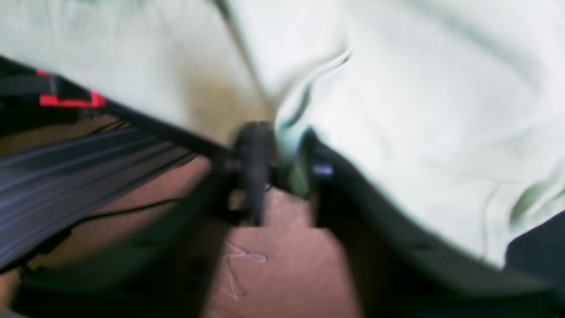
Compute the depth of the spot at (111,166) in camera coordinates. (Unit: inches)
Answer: 10.3
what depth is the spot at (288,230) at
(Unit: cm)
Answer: 101.9
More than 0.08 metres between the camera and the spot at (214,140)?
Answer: Yep.
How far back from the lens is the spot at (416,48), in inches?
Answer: 5.1
